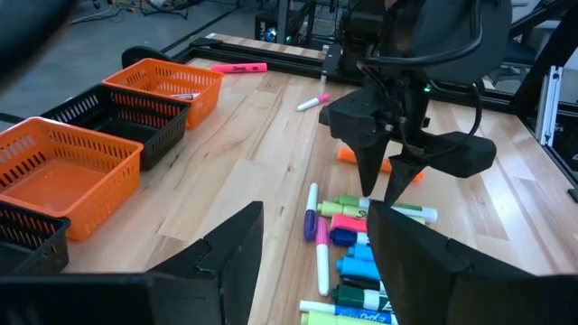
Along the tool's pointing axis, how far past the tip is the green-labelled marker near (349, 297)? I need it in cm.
10.7 cm.
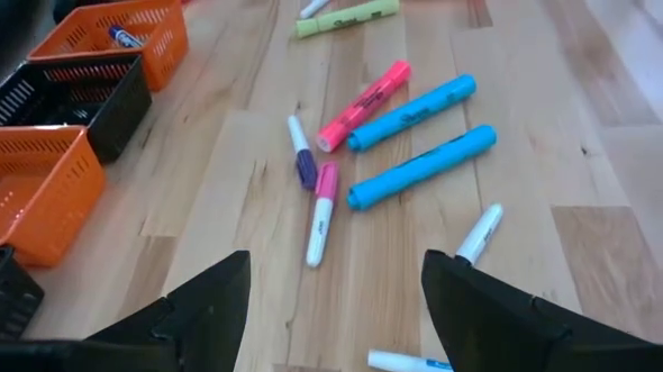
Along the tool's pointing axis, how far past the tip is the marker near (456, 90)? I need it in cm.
22.1 cm.
